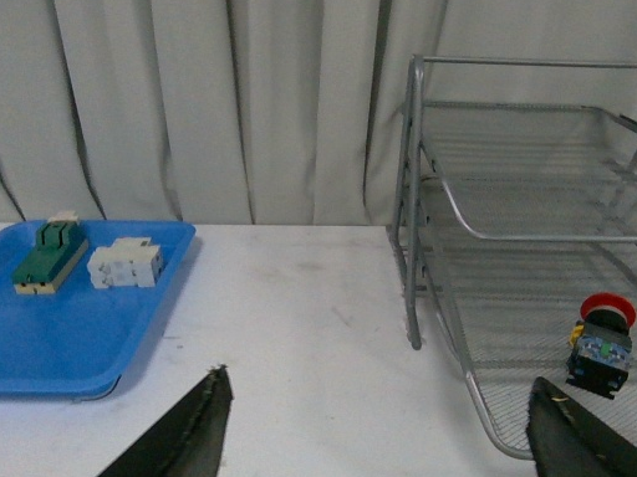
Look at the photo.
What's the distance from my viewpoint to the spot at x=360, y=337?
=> 52.0 cm.
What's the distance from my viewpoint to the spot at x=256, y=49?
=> 61.0 cm.
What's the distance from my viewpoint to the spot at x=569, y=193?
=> 69.9 cm.
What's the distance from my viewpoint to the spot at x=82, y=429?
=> 40.9 cm.
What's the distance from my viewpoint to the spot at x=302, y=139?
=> 68.7 cm.
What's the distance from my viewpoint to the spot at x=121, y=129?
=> 67.2 cm.
